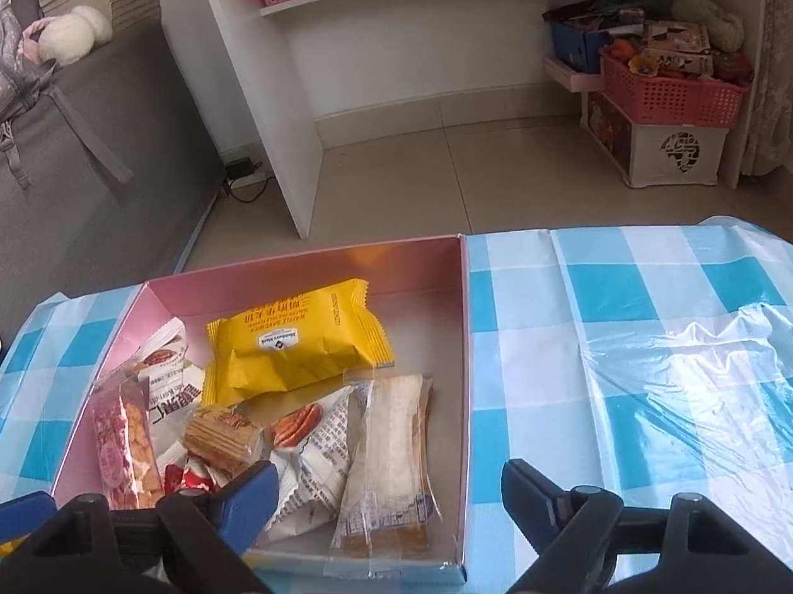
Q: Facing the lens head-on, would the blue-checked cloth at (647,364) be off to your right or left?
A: Left.
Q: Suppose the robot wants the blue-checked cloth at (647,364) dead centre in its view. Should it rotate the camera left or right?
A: Right.
